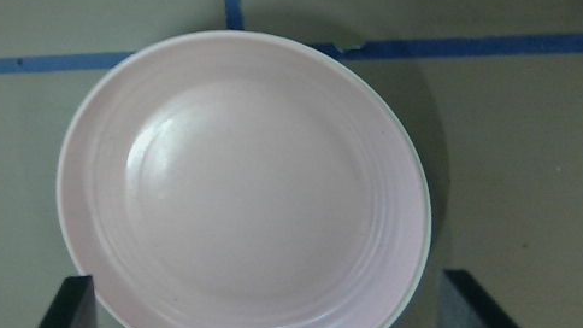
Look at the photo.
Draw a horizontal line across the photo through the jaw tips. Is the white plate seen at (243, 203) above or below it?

above

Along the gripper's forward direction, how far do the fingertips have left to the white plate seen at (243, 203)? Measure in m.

0.168 m

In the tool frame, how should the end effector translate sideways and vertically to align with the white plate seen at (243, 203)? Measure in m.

0.001 m to the right / 0.031 m down

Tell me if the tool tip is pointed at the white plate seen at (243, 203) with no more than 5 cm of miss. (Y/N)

Y

